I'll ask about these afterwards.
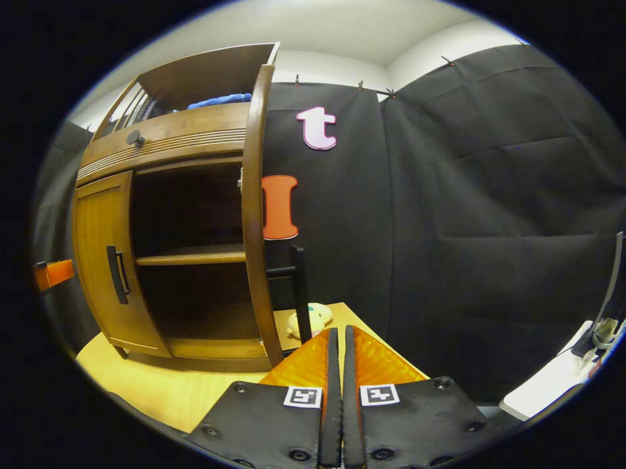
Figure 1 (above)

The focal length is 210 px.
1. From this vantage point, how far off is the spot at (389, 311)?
1097 mm
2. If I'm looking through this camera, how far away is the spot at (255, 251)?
133 mm
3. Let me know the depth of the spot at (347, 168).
1036 mm
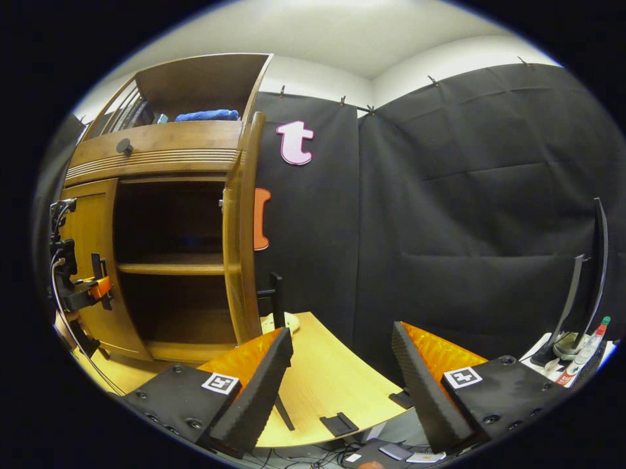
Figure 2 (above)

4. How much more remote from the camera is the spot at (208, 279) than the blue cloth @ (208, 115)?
364 mm
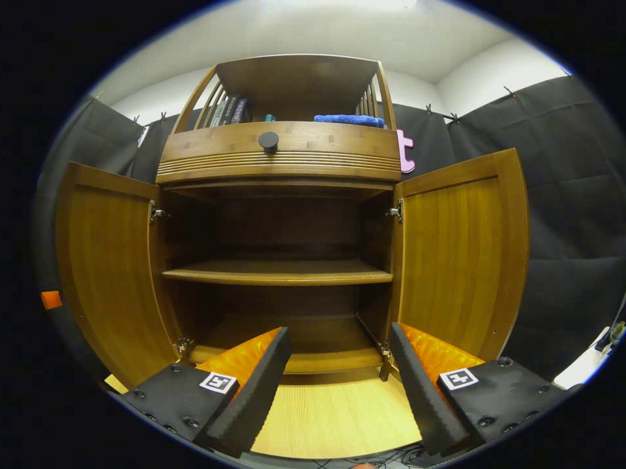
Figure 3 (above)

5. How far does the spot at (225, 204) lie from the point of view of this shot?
799 mm
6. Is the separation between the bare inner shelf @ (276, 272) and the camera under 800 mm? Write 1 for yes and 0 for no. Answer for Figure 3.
1
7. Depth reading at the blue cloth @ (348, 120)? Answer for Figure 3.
451 mm
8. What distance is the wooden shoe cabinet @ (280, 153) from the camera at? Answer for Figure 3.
401 mm
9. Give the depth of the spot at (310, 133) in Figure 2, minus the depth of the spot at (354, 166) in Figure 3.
677 mm
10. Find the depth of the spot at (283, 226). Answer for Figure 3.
804 mm
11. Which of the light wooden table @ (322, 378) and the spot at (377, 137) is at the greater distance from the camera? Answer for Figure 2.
the spot at (377, 137)
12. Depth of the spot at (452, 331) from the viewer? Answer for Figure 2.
597 mm
